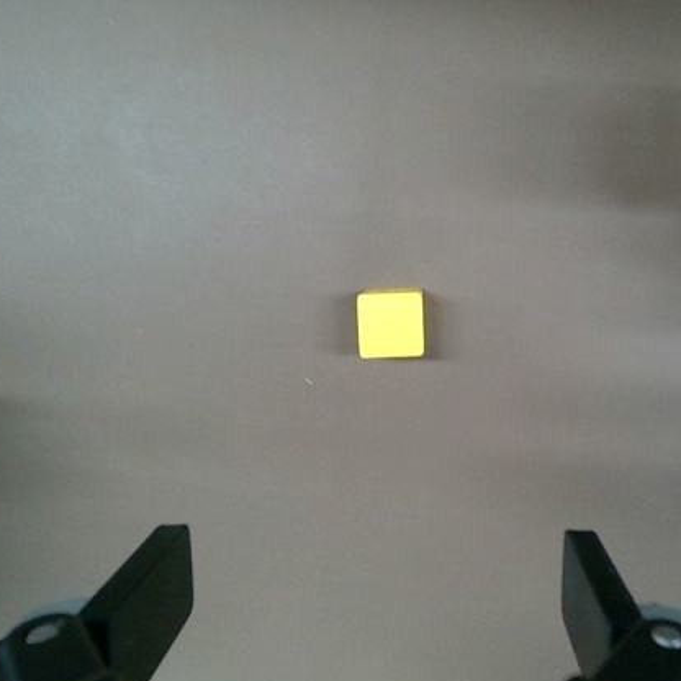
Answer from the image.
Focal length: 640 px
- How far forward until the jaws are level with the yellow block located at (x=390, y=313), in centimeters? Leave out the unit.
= 32.5
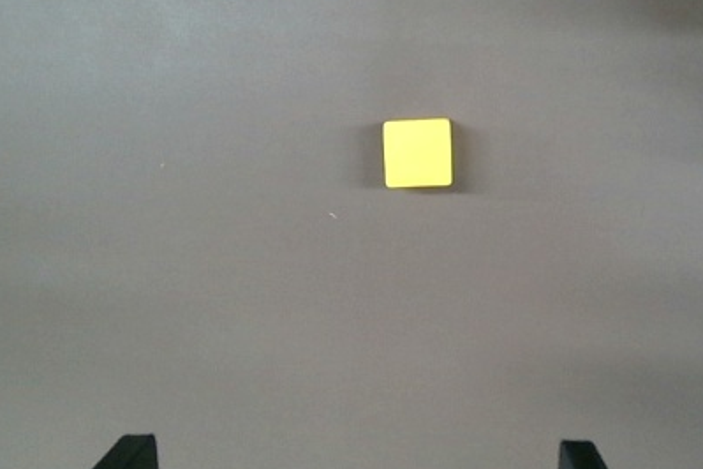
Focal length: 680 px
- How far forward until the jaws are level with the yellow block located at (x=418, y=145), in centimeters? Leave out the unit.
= 35.2
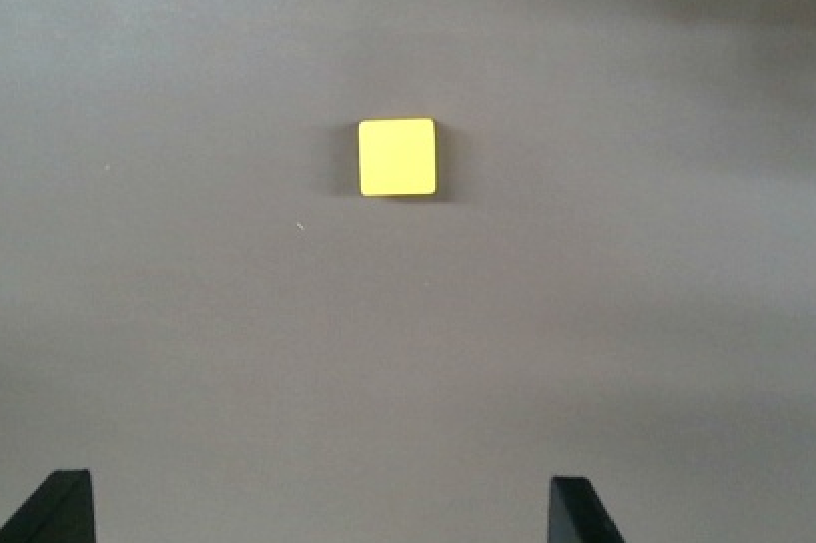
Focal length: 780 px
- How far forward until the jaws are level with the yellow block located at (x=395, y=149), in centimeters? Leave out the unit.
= 35.6
